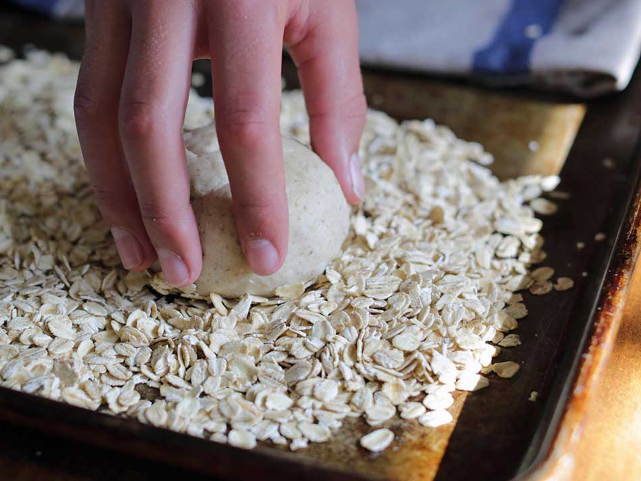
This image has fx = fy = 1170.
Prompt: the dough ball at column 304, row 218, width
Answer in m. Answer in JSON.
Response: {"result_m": 0.048}

